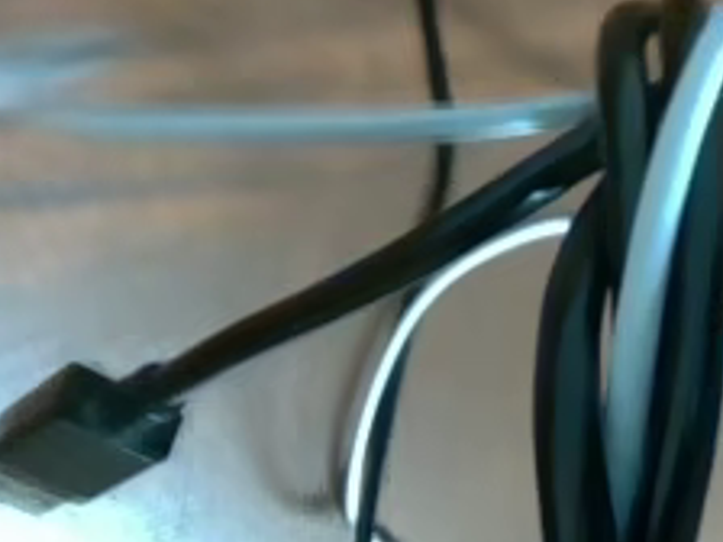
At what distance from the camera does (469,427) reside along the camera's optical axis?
29.5 centimetres

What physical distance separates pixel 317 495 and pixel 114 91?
11.1 cm

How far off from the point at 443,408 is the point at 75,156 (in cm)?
11.4

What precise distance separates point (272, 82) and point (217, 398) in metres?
0.07

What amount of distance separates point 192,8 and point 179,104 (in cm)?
2.1

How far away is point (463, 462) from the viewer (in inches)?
11.65

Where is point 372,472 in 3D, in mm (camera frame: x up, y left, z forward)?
(-53, -4, 283)

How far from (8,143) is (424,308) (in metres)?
0.10

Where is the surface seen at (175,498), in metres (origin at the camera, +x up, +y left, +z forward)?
(-0.053, 0.041, 0.261)

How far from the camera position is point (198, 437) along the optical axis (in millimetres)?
260

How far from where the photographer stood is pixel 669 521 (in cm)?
7.6

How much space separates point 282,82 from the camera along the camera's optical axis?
25.1 centimetres

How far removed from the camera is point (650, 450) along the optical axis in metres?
0.08

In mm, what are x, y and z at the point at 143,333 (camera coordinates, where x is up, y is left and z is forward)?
(-14, 46, 249)

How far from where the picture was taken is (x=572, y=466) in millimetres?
78

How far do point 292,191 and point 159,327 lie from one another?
0.04m

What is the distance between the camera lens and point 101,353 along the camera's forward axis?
0.807 ft

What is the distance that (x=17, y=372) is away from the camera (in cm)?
23.9
